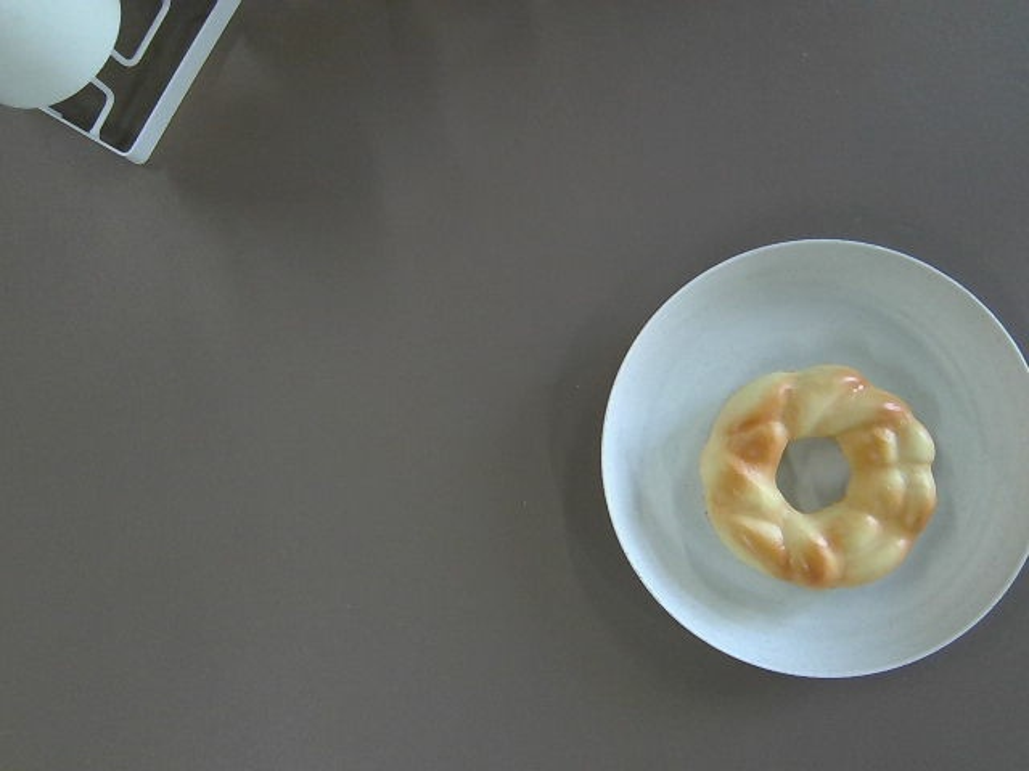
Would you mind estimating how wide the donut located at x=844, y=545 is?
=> I'd put it at 104 mm.
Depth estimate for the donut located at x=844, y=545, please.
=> Roughly 337 mm.
